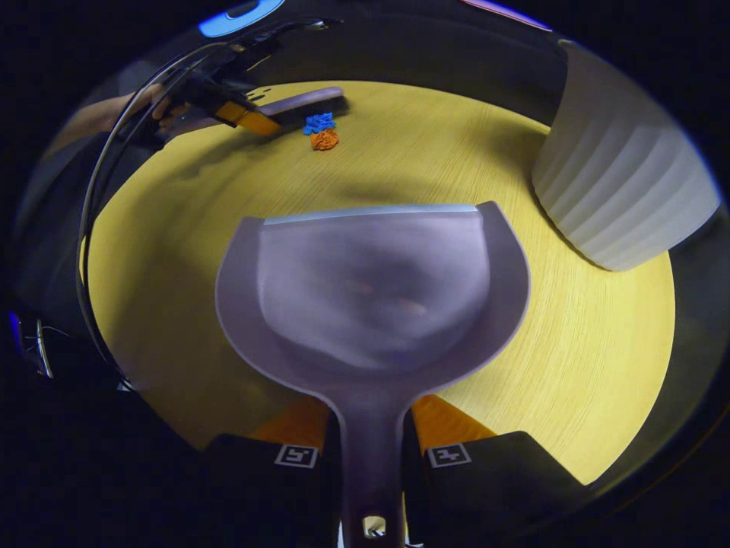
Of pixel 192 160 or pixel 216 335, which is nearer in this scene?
pixel 216 335

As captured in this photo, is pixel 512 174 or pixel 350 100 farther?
pixel 350 100

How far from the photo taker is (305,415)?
98 mm

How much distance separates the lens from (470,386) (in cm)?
14.5

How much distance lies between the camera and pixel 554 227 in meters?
0.192

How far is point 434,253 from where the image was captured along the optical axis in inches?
6.55

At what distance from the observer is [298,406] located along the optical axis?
0.107m

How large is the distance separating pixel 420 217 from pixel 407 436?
0.515 feet

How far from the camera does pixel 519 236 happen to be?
0.191m

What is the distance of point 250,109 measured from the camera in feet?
0.690

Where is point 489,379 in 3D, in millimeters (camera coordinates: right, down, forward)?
(91, 87, 145)

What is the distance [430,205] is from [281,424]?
18.4cm

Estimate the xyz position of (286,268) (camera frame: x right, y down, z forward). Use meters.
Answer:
(-0.059, -0.005, 0.175)

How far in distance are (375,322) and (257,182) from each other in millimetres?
221

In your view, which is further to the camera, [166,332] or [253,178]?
[253,178]

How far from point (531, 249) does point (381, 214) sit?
0.470 feet

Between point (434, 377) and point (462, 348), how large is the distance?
3.0 centimetres

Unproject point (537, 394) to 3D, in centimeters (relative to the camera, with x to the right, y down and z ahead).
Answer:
(13.6, 10.8, 13.4)

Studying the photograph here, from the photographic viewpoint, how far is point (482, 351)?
0.117 m

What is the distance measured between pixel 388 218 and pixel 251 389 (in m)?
0.184

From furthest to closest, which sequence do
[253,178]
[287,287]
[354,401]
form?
[253,178], [287,287], [354,401]

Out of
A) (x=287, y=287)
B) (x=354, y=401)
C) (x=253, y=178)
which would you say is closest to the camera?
(x=354, y=401)

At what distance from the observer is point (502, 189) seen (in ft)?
0.705
